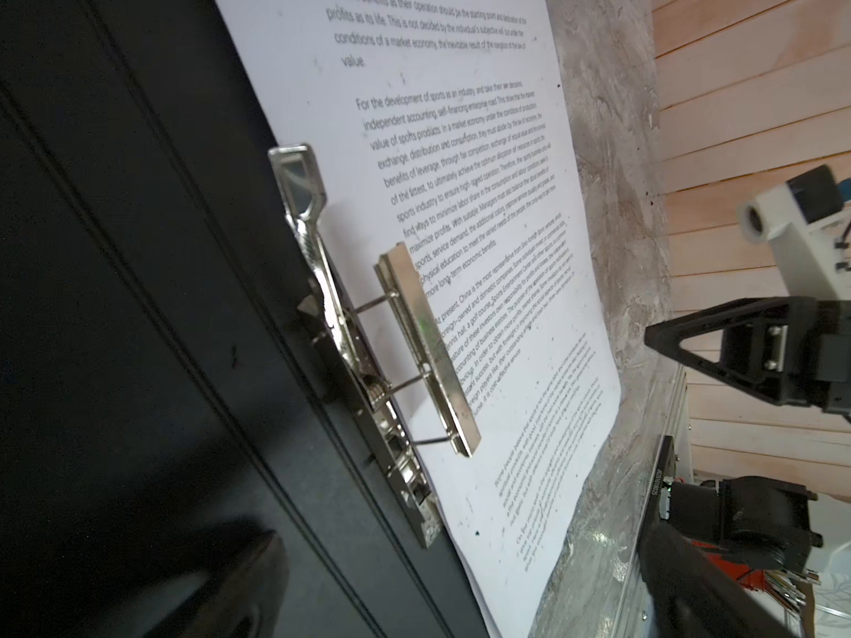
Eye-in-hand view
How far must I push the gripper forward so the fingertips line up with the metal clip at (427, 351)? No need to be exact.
Still 3cm.
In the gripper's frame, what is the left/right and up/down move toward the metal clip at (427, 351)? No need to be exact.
Go 1cm to the left and 4cm up.
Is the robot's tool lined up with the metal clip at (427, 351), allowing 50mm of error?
yep
